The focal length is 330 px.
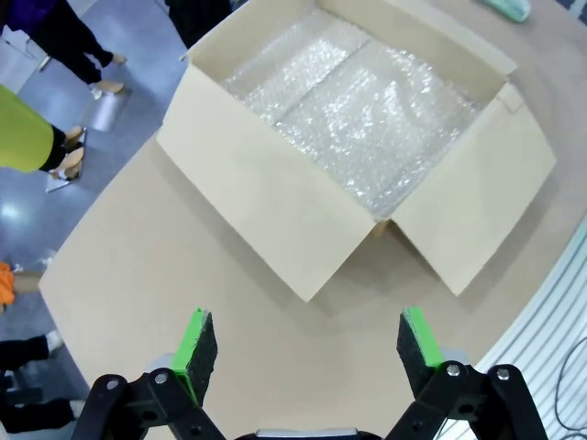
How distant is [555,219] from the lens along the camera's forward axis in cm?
37.2

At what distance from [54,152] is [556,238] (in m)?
2.094

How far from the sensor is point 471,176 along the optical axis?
12.88 inches

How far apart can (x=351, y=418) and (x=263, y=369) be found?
0.438 feet

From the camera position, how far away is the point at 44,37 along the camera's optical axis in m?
1.106

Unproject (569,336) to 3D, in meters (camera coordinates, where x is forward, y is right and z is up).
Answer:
(0.334, 0.392, -0.159)

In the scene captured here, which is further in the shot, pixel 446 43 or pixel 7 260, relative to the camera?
pixel 7 260

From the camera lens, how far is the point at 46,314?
1586 millimetres

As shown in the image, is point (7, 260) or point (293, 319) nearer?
point (293, 319)

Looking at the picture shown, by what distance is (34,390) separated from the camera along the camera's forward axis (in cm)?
145.7

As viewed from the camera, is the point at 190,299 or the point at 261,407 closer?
the point at 261,407

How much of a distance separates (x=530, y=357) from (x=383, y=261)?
25.4 cm

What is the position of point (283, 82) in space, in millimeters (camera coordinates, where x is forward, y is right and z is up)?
(481, -14, 220)

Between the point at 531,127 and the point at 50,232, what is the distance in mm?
2254

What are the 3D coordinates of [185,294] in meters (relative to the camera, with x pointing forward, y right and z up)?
(0.452, -0.153, -0.100)

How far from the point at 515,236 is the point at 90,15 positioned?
3365mm

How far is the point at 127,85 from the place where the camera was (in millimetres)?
1776

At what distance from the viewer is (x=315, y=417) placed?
384 millimetres

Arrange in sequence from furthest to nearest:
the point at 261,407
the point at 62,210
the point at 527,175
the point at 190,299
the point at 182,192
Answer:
1. the point at 62,210
2. the point at 182,192
3. the point at 190,299
4. the point at 261,407
5. the point at 527,175

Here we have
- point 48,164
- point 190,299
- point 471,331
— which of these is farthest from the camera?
point 48,164

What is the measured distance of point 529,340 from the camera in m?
0.349

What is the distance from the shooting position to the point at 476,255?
339 millimetres

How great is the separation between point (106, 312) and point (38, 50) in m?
3.154
